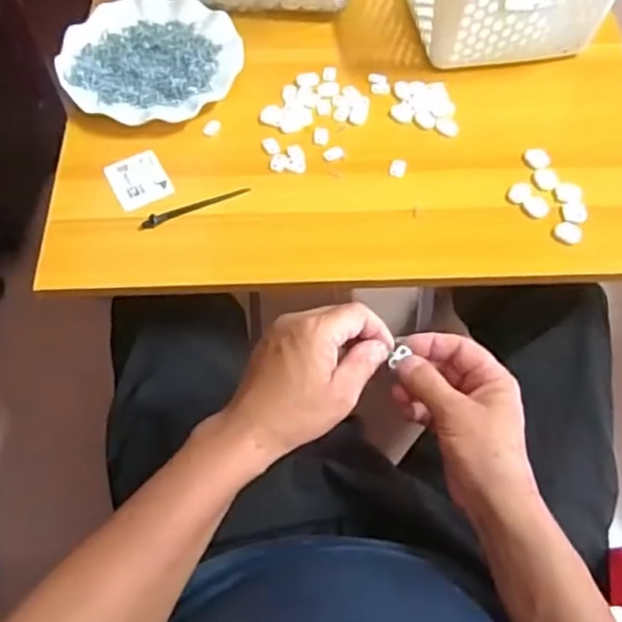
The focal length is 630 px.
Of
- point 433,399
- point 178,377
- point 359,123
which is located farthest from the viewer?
point 359,123

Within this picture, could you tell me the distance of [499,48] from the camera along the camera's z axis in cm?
64.0

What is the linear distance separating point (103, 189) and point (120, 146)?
0.051 m

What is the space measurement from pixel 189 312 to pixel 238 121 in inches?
7.92

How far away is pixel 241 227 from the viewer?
1.900ft

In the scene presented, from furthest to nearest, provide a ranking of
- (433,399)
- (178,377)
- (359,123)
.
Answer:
(359,123)
(178,377)
(433,399)

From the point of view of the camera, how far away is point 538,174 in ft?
1.956

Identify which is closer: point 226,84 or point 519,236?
point 519,236

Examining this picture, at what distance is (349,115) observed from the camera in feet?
2.071

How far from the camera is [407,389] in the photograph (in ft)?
1.499

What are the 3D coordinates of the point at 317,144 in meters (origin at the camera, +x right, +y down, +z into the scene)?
(0.007, -0.164, 0.616)

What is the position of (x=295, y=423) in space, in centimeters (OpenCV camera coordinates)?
(-1.0, 7.3, 40.6)

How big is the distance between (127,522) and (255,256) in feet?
0.899

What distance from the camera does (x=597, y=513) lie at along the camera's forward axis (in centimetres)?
50.5

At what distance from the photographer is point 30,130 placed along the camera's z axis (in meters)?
1.086

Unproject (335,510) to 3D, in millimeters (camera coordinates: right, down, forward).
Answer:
(20, 160, 503)

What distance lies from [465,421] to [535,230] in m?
0.240

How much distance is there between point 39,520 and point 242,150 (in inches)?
24.05

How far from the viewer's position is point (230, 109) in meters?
0.625

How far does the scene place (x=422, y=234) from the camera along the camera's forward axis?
1.893ft

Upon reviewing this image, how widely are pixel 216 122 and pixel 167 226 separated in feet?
0.414

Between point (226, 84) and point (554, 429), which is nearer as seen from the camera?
point (554, 429)

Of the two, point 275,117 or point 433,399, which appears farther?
point 275,117
